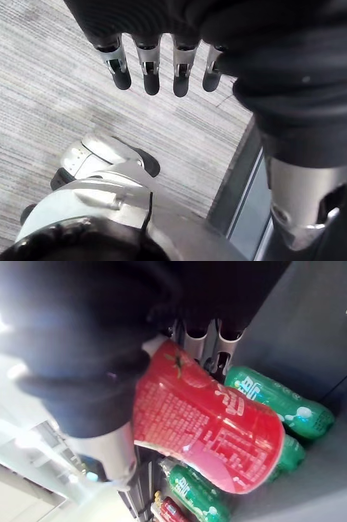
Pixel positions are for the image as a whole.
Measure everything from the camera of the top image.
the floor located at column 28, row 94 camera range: 51.1 centimetres.
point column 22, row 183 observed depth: 49.9 centimetres.
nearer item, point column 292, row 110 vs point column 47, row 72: Point column 292, row 110.
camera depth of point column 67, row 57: 54.1 centimetres.
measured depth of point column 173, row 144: 61.7 centimetres.
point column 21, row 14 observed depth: 51.1 centimetres.
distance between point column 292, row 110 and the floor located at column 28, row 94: 62.3 centimetres.
